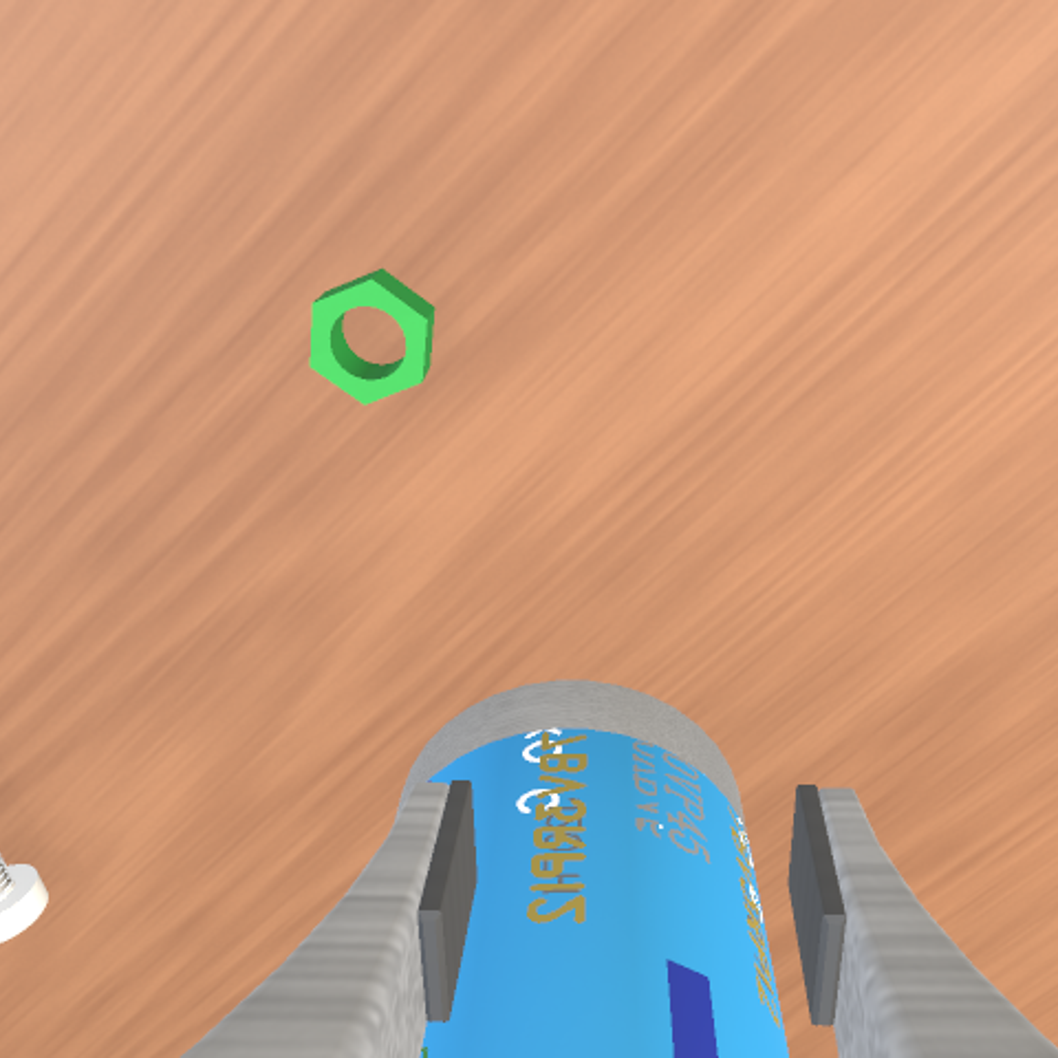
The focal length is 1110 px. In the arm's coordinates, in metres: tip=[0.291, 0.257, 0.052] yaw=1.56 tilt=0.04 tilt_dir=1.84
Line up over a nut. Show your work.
Nut: pixel (358, 369)
Where the gripper would land: (616, 446)
Gap right in the image ≈ -0.038 m
Gap up in the image ≈ 0.014 m
Image right, in the arm's axes = (cos(yaw), sin(yaw)) = (cos(1.56), sin(1.56)) = (0.011, 1.000)
Image up, in the arm's axes = (-sin(yaw), cos(yaw)) = (-1.000, 0.011)
Move = gap right × image right + gap up × image up = -0.038 × (0.011, 1.000) + 0.014 × (-1.000, 0.011) = (-0.014, -0.038) m
Goal = tip + move = (0.291, 0.257) + (-0.014, -0.038) = (0.277, 0.219) m
Distance to move = √((-0.014)² + (-0.038)²) = 0.040 m
Lined up before the move (within 0.02 m)? 0.040 ≥ 0.02, so no
